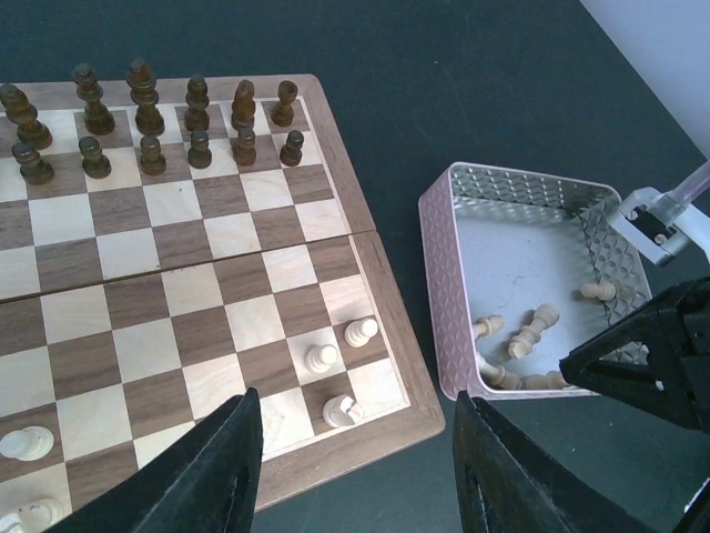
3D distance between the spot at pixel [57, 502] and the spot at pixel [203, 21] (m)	0.357
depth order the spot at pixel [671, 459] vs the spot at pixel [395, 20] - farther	spot at pixel [395, 20]
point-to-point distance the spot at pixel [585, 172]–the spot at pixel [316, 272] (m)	0.325
